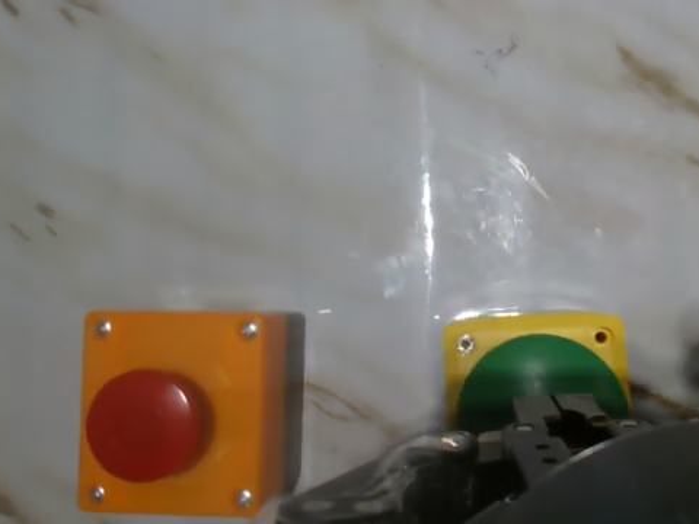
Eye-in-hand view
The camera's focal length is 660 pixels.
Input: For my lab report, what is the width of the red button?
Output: That'd be about 4.0cm.
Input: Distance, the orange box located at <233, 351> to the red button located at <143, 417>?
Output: Roughly 3.9cm in a straight line.
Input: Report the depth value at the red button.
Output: Close to 23.7cm.
